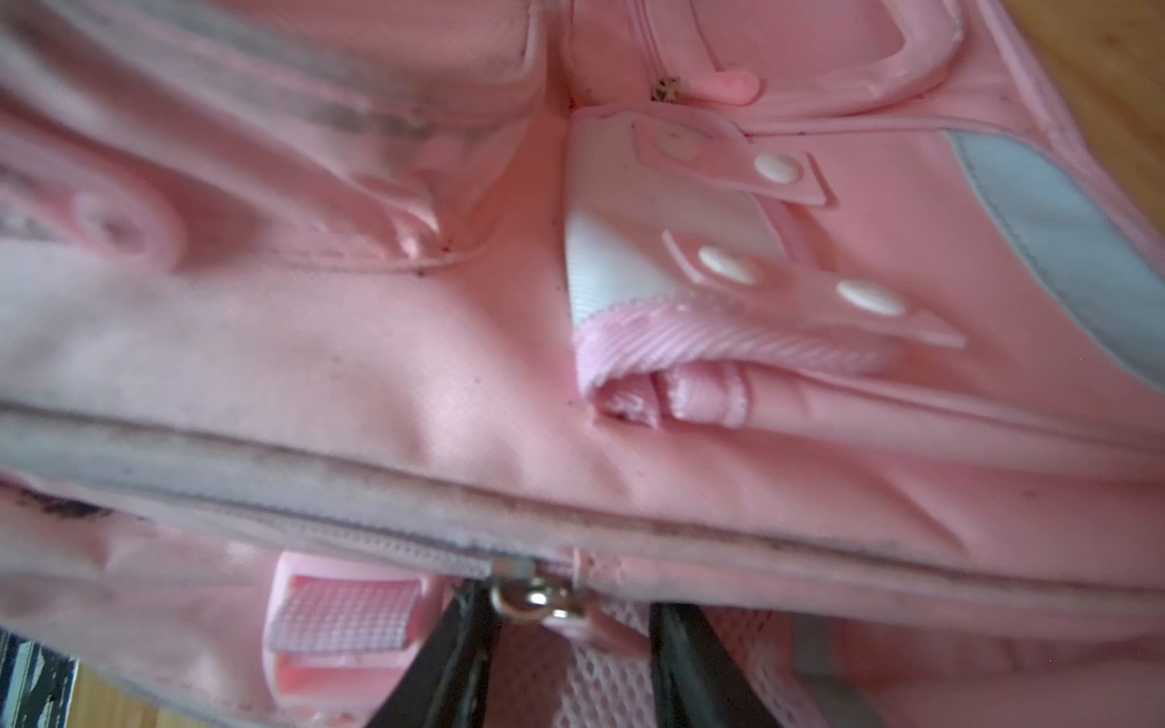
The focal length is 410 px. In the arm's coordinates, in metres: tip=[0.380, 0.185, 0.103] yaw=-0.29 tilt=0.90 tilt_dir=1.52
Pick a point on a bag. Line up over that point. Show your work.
Bag: pixel (810, 411)
Going straight down, the gripper lands at: (563, 584)
Gap right in the picture ≈ 0.053 m
Gap up in the picture ≈ 0.029 m
Picture right, in the arm's axes = (cos(yaw), sin(yaw)) = (cos(-0.29), sin(-0.29)) = (0.958, -0.286)
Picture up, in the arm's axes = (-sin(yaw), cos(yaw)) = (0.286, 0.958)
Move = gap right * picture right + gap up * picture up = 0.053 * (0.958, -0.286) + 0.029 * (0.286, 0.958) = (0.059, 0.013) m
Goal = tip + move = (0.380, 0.185) + (0.059, 0.013) = (0.439, 0.198) m
Length of the move = sqrt(0.059^2 + 0.013^2) = 0.060 m
Lined up to begin with (within 0.02 m)? 0.060 >= 0.02, so no
